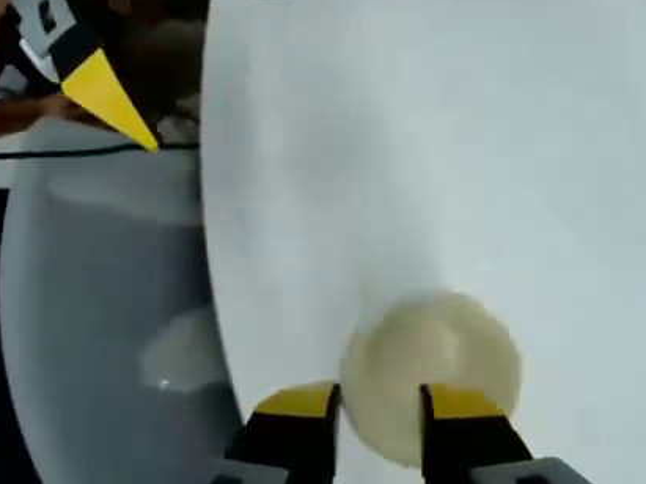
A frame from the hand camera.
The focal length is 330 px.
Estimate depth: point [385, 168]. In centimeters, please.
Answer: Estimated at 25.9 centimeters.
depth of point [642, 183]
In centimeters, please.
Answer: Roughly 20.3 centimeters from the viewpoint.
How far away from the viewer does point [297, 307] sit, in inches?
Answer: Looks like 10.1 inches.
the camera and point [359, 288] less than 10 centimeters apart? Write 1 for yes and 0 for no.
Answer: 0
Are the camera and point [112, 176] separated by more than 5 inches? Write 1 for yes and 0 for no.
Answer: 1
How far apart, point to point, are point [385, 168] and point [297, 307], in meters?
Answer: Looks like 0.130 meters.
